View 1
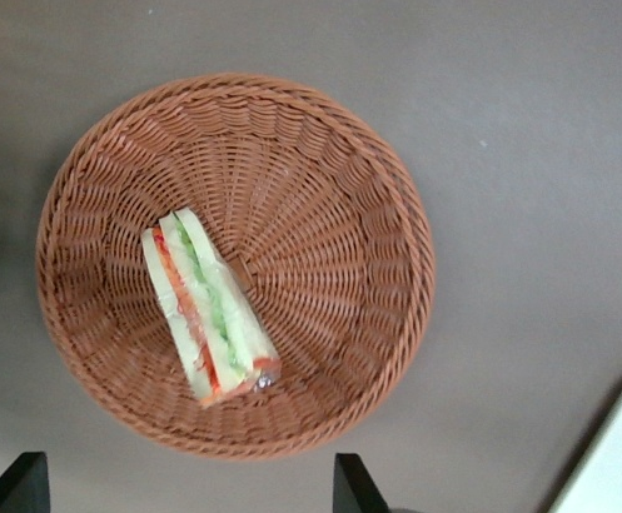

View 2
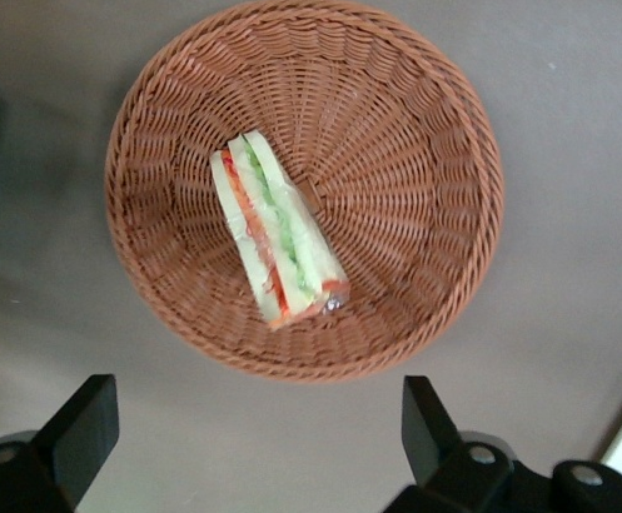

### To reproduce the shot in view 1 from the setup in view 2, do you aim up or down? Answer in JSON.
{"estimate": "up"}

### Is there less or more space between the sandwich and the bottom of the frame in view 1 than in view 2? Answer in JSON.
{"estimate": "less"}

